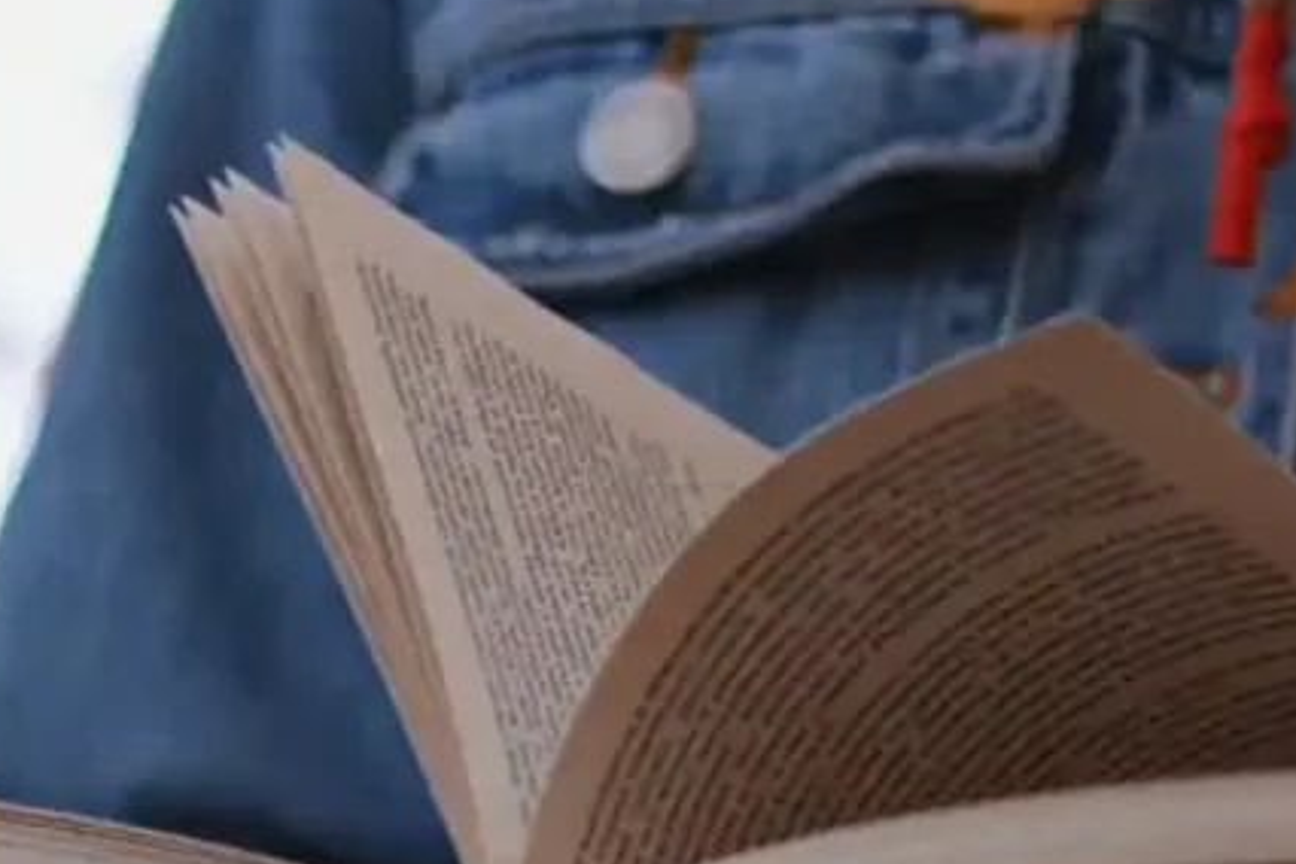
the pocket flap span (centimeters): 13.0
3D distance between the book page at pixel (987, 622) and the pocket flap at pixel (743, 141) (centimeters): 31.3
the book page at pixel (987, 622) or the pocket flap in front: book page
